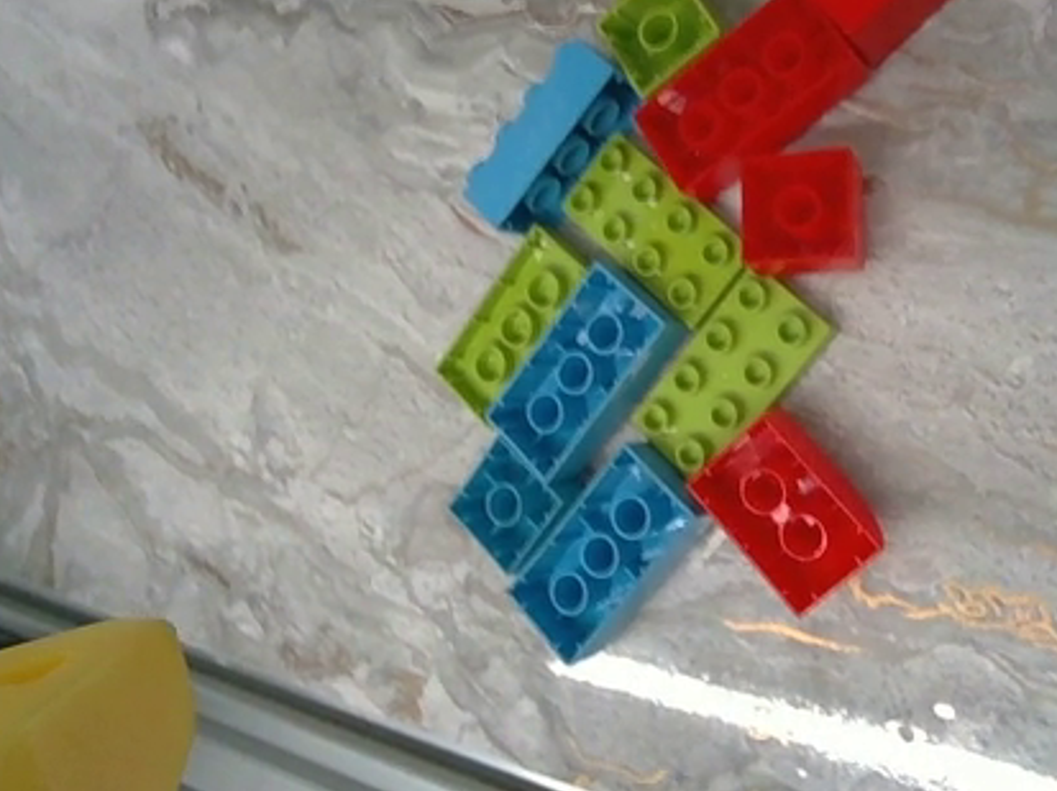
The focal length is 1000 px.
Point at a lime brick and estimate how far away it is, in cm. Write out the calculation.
Location: (625, 203)
Opposite edges: (626, 265), (686, 195)
Size in the image = sqrt((686 - 626)^2 + (265 - 195)^2) = 92 px
True size ≈ 2.9 cm
Distance from the camera = focal length * true size / size in the image = 1000 * 2.9 / 92 = 31.5 cm
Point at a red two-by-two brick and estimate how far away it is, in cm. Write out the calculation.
Location: (774, 485)
Opposite edges: (733, 445), (848, 575)
Size in the image = sqrt((848 - 733)^2 + (575 - 445)^2) = 174 px
True size ≈ 4.7 cm
Distance from the camera = focal length * true size / size in the image = 1000 * 4.7 / 174 = 27.0 cm
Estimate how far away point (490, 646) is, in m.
0.341
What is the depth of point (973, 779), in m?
0.265
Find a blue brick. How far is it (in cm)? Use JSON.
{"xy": [635, 523], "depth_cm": 30.3}
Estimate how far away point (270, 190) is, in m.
0.413
